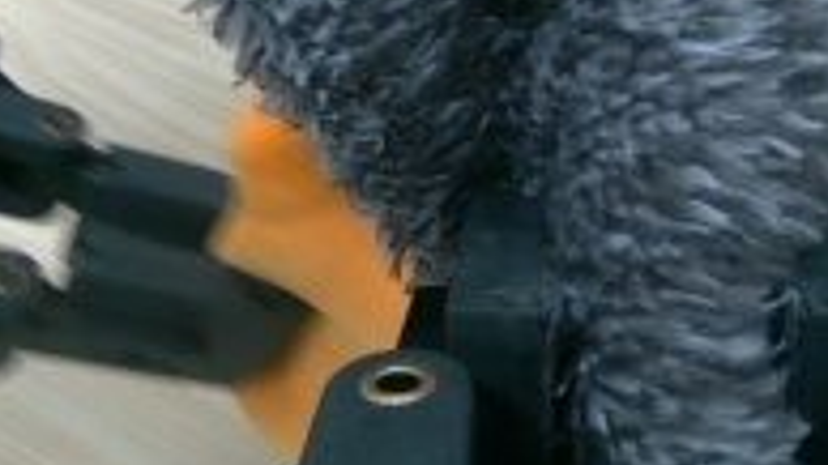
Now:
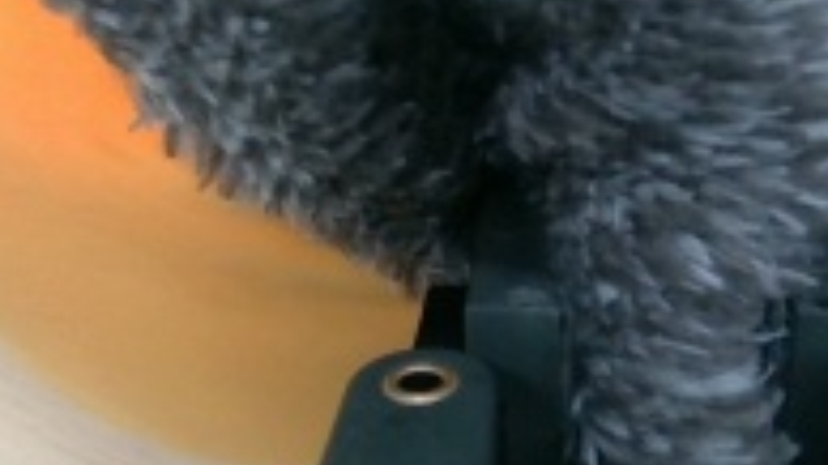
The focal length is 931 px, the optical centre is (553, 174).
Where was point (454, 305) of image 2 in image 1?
on the gripper
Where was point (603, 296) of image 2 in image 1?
moved
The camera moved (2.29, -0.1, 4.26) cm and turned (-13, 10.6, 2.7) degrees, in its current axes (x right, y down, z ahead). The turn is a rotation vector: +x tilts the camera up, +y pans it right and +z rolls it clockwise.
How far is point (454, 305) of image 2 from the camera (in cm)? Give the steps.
In image 1: it moves with the camera, so can't triangulate
Estimated depth ≈ 8.6 cm
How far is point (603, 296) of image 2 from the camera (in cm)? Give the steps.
In image 1: it moved, so can't triangulate
Estimated depth ≈ 7.8 cm
